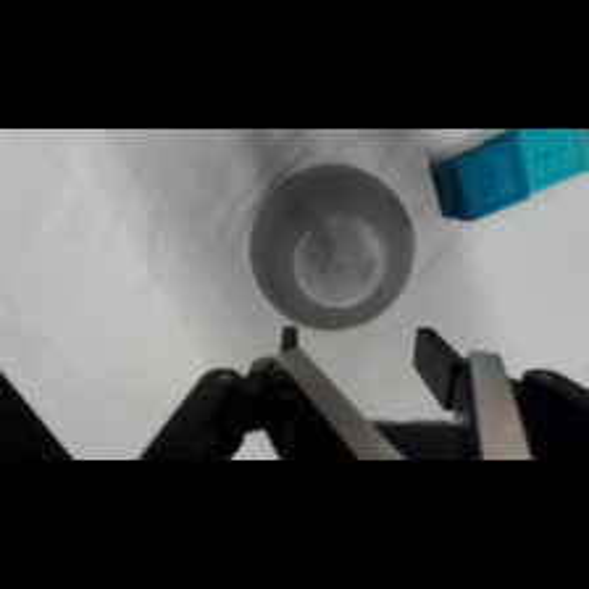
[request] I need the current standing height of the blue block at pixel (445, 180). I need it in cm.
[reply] 4.5 cm.
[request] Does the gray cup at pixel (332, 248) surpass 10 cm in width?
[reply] Yep.
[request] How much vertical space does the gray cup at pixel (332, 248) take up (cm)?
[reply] 6.6 cm.
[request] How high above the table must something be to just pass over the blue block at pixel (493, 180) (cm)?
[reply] 5.1 cm.
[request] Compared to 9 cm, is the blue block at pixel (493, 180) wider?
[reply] Nope.
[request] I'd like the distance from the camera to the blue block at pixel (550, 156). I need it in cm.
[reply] 28.2 cm.
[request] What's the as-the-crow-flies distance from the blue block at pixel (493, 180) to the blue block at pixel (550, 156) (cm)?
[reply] 5.3 cm.
